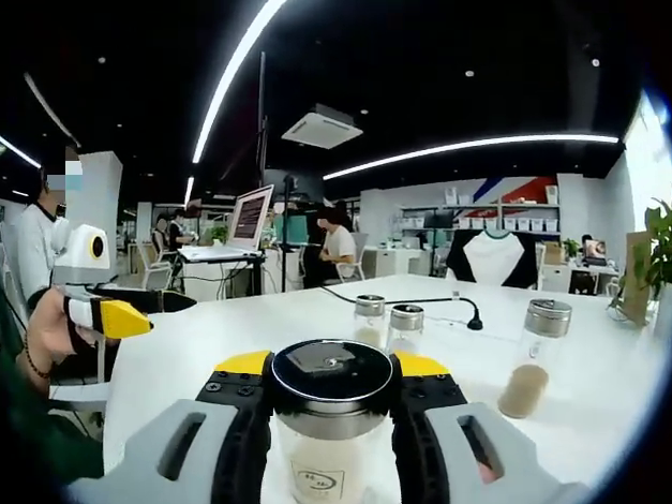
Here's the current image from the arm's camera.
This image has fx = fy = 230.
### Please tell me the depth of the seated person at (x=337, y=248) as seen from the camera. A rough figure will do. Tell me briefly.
Around 2.4 metres.

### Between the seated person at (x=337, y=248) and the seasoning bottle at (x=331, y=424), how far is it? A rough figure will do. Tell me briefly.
Roughly 2.4 metres in a straight line.

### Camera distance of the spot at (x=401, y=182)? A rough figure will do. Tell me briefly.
It's 5.3 metres away.

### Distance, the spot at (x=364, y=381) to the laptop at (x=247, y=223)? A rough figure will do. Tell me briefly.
Somewhere around 0.9 metres.

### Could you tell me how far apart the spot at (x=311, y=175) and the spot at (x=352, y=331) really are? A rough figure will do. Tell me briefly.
Best guess: 2.0 metres.

